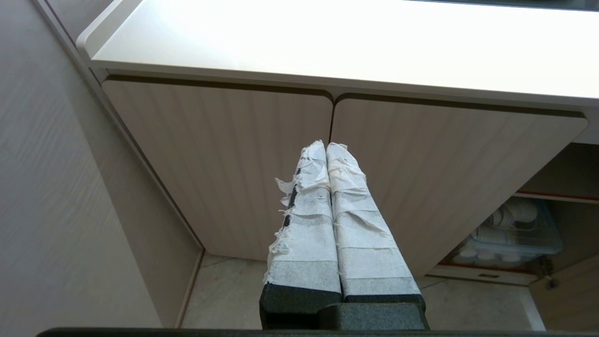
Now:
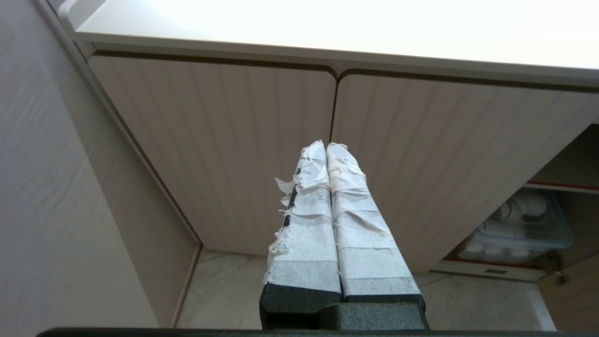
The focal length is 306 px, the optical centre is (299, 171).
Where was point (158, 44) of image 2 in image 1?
[168, 71]
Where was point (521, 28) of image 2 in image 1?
[503, 55]
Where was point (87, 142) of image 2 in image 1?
[99, 157]
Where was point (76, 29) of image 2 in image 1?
[91, 57]
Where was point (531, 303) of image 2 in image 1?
[523, 306]
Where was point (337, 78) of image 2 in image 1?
[333, 102]
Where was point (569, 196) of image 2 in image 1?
[559, 204]
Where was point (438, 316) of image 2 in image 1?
[433, 319]
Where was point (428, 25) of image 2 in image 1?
[418, 51]
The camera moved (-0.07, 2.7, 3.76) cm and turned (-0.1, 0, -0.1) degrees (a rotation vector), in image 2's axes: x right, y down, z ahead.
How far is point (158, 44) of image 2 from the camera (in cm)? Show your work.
In image 1: (168, 71)
Lens distortion: small
Without the rotation = (168, 71) rotated by (0.1, 0, 0.1) degrees = (168, 70)
Shift in y = 70 - 44 = 26 px
Pixels from centre = 70 - 171 = -101 px
Depth = (focal length × move down - pixels from centre × move ahead) / shift = (306 × 2.7 - (-101) × 3.76) / 26 = (826.2 - (-379.76)) / 26 = 1205.96 / 26 = 46.4 cm
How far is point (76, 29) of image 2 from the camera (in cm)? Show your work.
In image 1: (91, 57)
Lens distortion: small
Without the rotation = (91, 57) rotated by (0.1, 0, 0.1) degrees = (91, 56)
Shift in y = 56 - 29 = 27 px
Pixels from centre = 56 - 171 = -115 px
Depth = (focal length × move down - pixels from centre × move ahead) / shift = (306 × 2.7 - (-115) × 3.76) / 27 = (826.2 - (-432.4)) / 27 = 1258.6 / 27 = 46.6 cm
